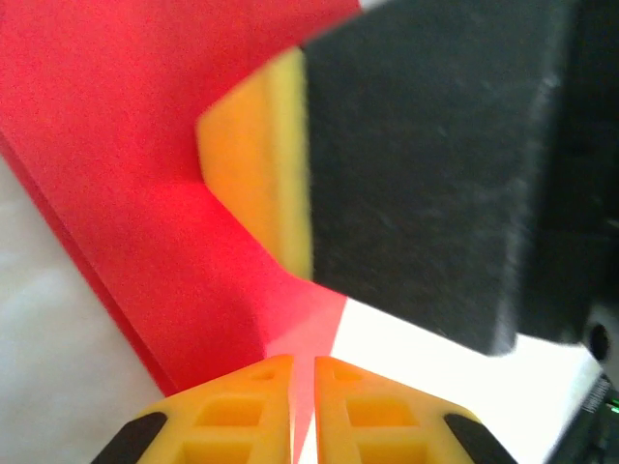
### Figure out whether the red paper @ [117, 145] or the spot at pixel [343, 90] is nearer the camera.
spot at pixel [343, 90]

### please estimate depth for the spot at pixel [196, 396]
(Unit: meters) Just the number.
0.070

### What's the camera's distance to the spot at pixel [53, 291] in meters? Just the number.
0.073

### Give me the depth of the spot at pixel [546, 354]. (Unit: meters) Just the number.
0.252

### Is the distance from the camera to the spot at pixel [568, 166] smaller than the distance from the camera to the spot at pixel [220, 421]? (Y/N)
Y

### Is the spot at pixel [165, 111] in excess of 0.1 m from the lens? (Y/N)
N

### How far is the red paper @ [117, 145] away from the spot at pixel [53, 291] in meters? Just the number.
0.031

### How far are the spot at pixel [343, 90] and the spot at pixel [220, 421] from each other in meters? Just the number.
0.063

